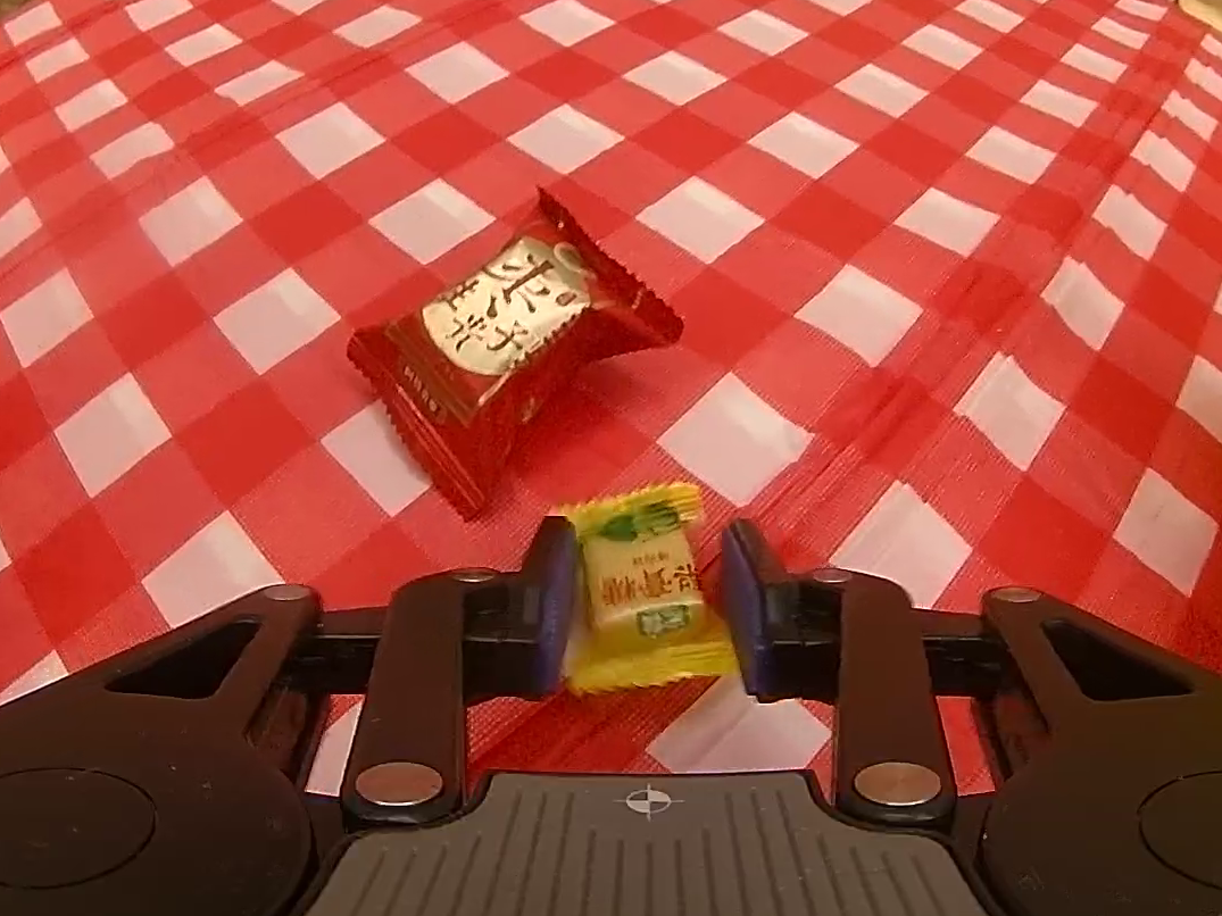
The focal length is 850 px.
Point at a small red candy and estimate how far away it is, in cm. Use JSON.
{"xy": [463, 372], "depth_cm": 17.5}
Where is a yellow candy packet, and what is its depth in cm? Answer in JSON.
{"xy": [651, 629], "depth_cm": 15.0}
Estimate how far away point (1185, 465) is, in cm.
19.7
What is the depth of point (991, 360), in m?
0.214
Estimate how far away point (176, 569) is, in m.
0.164
